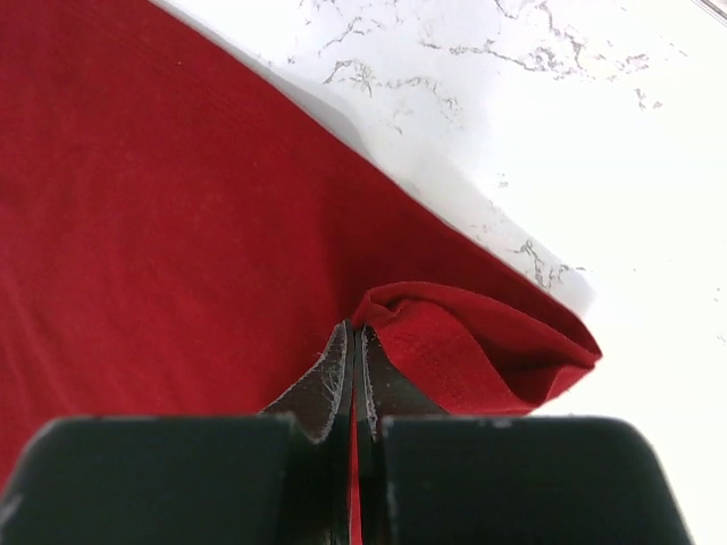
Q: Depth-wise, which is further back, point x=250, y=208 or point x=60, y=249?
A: Point x=60, y=249 is the farther one.
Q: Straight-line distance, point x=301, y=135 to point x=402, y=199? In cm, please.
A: 5.2 cm
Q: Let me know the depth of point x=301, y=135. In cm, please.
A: Roughly 19.5 cm from the viewpoint.
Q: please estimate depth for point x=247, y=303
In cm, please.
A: Close to 23.8 cm.
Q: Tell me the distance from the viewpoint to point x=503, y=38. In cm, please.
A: Point x=503, y=38 sits about 16.5 cm away.
